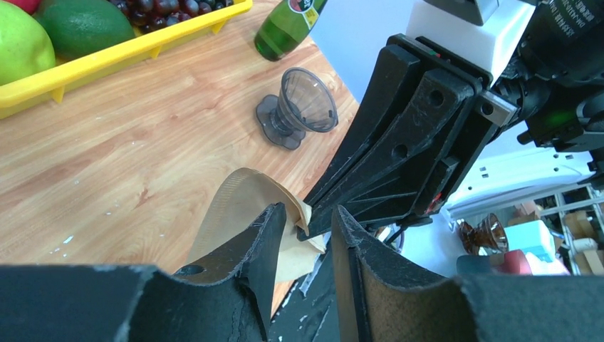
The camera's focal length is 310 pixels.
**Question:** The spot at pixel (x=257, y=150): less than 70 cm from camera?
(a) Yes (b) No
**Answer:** a

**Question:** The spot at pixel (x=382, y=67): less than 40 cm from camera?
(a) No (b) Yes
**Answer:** b

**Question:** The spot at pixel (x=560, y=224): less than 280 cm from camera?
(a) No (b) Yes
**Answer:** a

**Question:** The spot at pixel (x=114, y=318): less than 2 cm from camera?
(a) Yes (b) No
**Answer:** b

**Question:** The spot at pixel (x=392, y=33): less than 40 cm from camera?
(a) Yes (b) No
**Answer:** b

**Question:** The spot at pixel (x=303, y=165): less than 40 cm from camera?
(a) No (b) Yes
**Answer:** a

